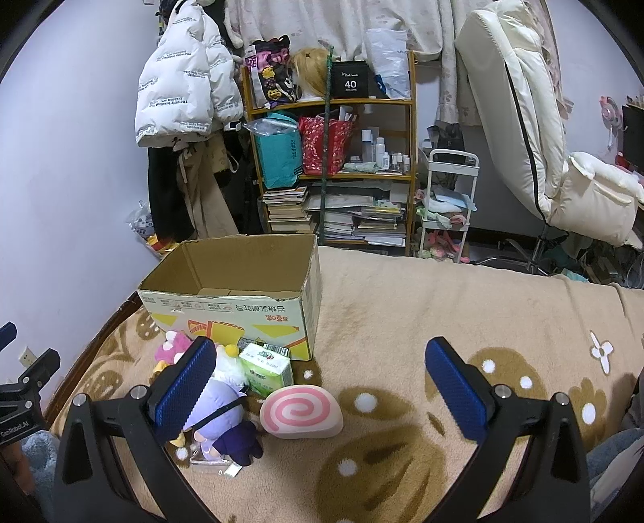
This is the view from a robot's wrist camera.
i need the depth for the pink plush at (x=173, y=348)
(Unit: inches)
11.0 inches.

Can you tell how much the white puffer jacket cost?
No, I can't tell the jacket's price from this photo.

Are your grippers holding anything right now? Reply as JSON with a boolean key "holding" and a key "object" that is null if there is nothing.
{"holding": false, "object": null}

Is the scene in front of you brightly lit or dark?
Brightly lit

